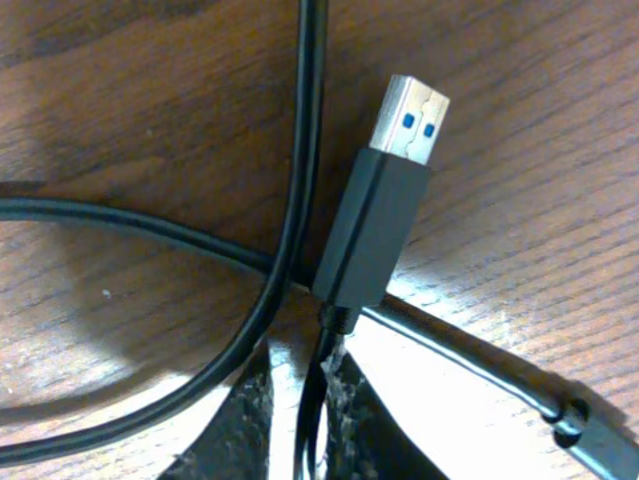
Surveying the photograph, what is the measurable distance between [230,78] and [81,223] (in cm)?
4.0

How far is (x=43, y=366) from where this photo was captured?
0.091 metres

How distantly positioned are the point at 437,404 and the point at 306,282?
0.046 meters

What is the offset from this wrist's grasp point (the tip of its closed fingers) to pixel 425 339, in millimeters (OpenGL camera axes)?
(30, 13, -1)

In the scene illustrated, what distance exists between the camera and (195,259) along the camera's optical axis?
86 millimetres

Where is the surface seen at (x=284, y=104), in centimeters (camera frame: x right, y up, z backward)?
(-0.6, 2.4, -7.7)

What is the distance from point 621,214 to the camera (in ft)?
0.298

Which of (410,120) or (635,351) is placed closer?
(410,120)

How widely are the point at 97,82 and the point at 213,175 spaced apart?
2.6cm

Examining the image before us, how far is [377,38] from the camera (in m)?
0.075

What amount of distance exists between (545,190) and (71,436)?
11.6 centimetres

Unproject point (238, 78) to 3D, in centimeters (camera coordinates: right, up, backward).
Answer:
(-1.4, 2.8, -7.5)

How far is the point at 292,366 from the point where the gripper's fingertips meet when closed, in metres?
0.007

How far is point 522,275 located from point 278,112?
0.061 metres

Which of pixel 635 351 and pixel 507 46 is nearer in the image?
pixel 507 46

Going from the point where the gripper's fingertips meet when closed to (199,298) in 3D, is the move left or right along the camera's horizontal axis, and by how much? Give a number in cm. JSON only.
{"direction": "left", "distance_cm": 1.8}

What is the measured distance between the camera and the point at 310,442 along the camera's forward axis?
0.098 m

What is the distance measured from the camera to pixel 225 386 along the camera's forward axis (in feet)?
0.317

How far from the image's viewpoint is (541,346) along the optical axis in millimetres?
101

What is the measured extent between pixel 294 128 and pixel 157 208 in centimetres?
3.0

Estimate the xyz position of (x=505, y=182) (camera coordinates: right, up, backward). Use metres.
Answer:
(0.036, 0.011, -0.086)

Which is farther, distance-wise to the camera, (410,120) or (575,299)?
(575,299)

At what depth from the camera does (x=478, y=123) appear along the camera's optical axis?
0.268 ft

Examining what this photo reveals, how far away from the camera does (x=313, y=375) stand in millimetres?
93
